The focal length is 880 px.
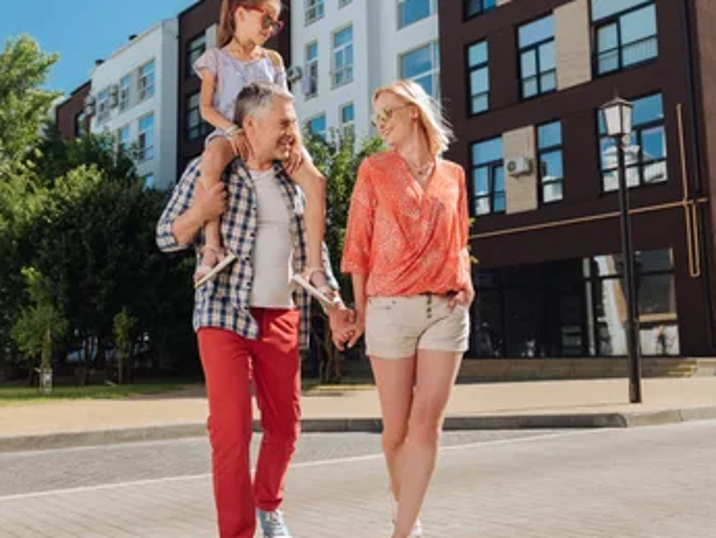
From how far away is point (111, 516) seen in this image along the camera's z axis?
527 centimetres

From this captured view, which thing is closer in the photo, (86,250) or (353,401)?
(353,401)

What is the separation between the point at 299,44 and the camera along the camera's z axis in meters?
35.6

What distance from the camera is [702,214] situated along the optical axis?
895 inches

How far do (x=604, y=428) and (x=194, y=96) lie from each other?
111 ft

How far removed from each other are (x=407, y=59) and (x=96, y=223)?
41.7 feet

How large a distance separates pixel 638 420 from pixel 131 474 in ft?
21.6

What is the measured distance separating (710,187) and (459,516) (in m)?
19.7

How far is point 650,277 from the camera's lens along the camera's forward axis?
23.6 metres

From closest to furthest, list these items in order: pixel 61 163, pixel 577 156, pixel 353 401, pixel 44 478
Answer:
pixel 44 478 → pixel 353 401 → pixel 577 156 → pixel 61 163

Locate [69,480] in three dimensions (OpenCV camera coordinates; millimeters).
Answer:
(-2367, 1737, 7095)

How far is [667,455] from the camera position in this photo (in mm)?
7869

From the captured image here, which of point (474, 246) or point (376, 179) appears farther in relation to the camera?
point (474, 246)

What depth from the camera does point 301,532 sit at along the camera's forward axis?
15.1 ft

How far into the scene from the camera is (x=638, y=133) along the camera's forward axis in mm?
24464

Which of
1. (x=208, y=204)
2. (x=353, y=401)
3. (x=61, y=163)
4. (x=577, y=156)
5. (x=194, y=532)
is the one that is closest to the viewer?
(x=208, y=204)

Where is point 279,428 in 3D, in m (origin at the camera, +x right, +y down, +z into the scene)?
(-0.35, 0.71, 3.92)

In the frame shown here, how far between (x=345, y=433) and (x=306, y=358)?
706 inches

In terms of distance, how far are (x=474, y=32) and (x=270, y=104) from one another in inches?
1047

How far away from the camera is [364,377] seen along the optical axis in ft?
89.1

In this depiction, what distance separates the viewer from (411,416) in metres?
3.75

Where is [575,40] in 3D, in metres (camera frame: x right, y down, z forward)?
(6.29, -6.64, 25.93)

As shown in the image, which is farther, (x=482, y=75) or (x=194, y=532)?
(x=482, y=75)
